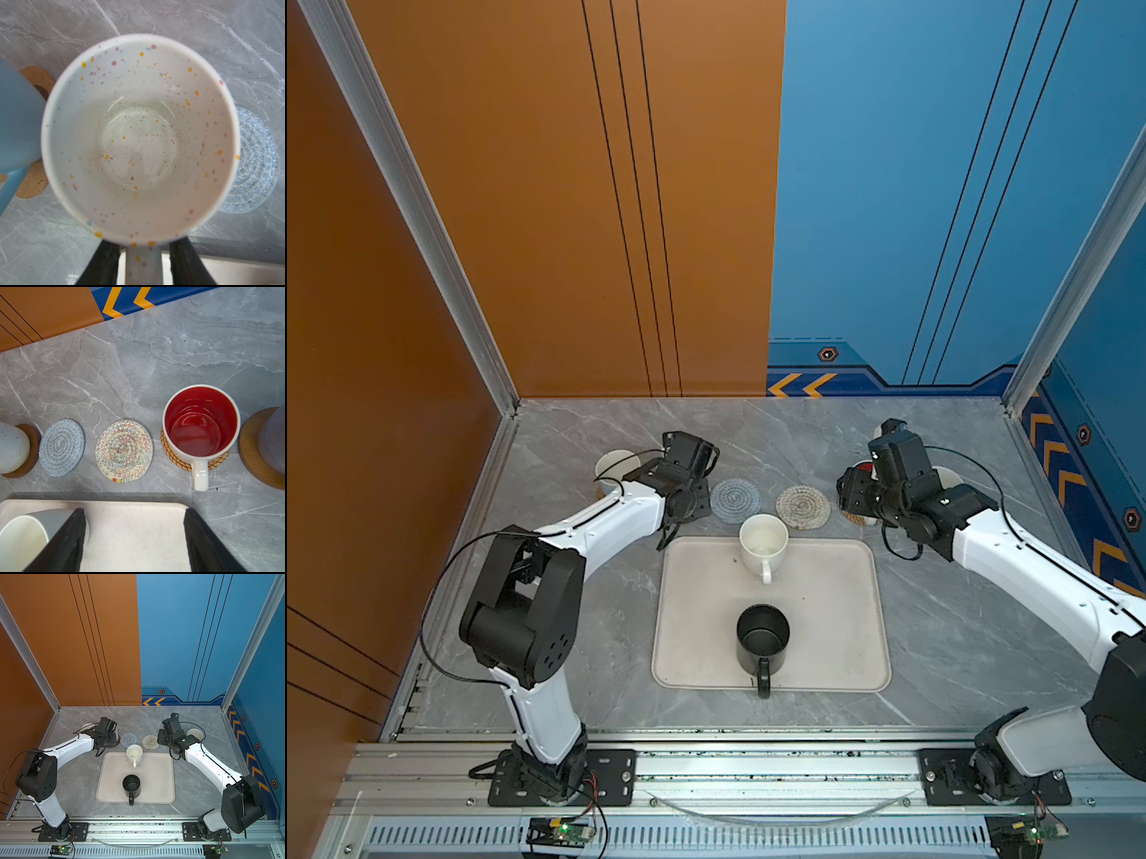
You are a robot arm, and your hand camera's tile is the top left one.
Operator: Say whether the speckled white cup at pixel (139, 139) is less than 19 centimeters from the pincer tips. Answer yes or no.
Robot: yes
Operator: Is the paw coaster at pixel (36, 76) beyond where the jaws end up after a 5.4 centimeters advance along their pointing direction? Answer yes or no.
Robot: yes
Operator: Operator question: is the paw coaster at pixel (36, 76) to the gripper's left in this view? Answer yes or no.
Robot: yes
